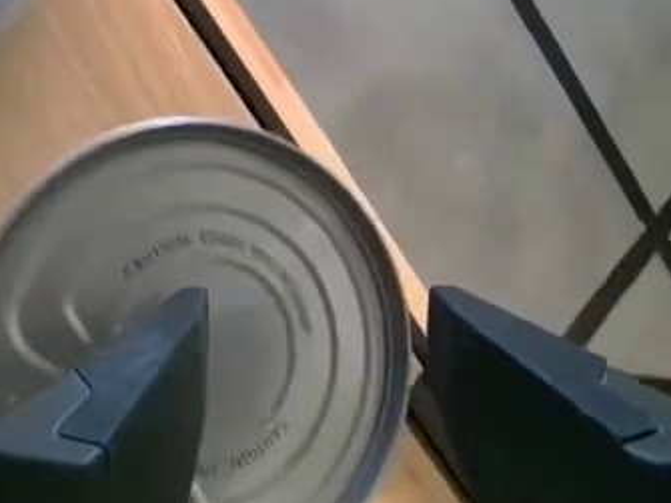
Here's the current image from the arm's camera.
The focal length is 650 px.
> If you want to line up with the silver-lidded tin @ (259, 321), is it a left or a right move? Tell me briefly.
left
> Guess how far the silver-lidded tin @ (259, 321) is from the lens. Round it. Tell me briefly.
Maybe 12 cm.
